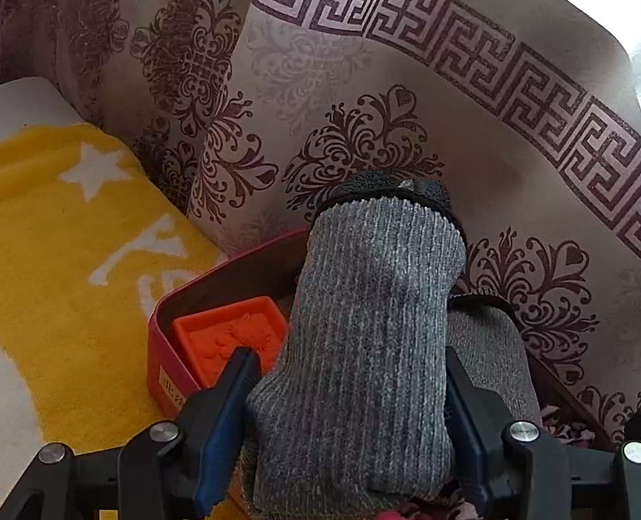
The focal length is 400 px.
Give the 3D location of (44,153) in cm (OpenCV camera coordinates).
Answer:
(-22.8, -8.5, 26.1)

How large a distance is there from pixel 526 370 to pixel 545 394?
0.234 feet

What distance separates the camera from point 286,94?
0.651ft

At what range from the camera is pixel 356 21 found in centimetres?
18.6

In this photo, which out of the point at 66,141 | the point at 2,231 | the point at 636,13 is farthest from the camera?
the point at 66,141

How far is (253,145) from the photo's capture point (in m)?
0.219

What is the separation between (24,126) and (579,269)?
0.467 m

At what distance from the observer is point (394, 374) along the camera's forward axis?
3.09 inches

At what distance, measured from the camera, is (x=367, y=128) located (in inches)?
10.36

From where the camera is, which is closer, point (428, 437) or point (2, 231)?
point (428, 437)

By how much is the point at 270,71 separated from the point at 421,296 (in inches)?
6.03

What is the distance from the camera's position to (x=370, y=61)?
224 millimetres

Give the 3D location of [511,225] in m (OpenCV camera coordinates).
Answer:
(0.118, -0.021, 0.227)

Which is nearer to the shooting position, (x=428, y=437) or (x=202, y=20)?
(x=428, y=437)

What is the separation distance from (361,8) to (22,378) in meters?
0.267

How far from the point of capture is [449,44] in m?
0.209

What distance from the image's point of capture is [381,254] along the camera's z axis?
90mm
